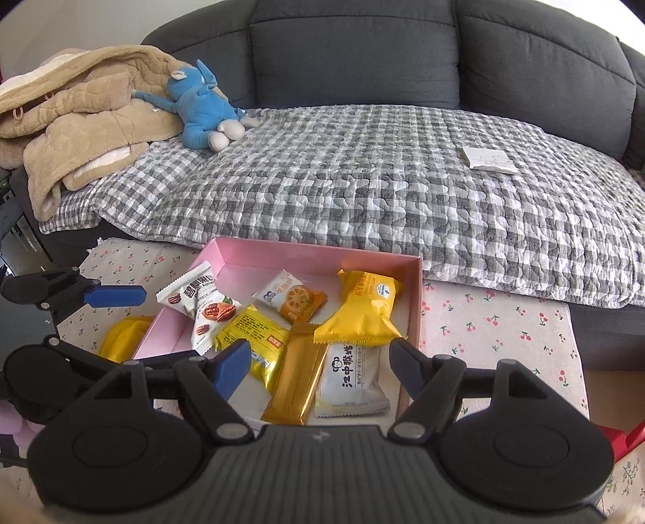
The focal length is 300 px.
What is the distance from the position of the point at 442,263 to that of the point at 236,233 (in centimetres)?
26.6

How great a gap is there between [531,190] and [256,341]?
39.6cm

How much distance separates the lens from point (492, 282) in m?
0.300

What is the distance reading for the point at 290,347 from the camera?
26.2 cm

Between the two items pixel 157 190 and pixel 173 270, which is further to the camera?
pixel 157 190

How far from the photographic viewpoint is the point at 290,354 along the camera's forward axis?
0.258 metres

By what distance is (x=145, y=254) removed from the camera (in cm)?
43.1

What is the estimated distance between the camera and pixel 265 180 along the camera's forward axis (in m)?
0.416

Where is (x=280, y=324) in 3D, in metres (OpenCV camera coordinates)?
(-0.041, 0.053, 0.311)

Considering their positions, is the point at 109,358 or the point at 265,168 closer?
the point at 109,358

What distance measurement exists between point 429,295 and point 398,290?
1.58 inches

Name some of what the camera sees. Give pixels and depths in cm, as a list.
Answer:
- pink box (258, 254): 35.9 cm

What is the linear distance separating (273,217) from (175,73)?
593 mm

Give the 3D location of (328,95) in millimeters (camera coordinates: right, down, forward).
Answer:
(23, -459, 674)

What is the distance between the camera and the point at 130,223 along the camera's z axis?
0.465 m

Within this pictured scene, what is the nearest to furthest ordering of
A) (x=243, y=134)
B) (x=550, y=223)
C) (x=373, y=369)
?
(x=373, y=369)
(x=550, y=223)
(x=243, y=134)

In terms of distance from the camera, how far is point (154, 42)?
0.730 metres

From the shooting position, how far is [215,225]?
0.407 meters
